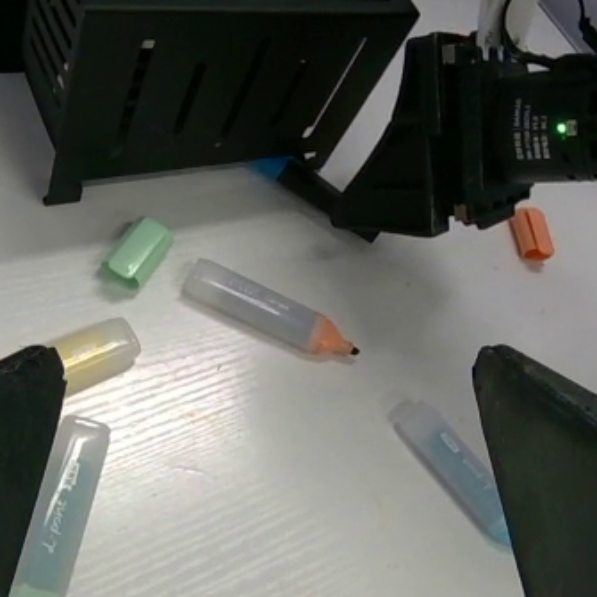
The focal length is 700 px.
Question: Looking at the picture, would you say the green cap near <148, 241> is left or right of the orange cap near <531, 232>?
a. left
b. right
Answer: a. left

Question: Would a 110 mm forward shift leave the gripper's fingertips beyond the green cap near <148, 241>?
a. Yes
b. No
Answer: b. No

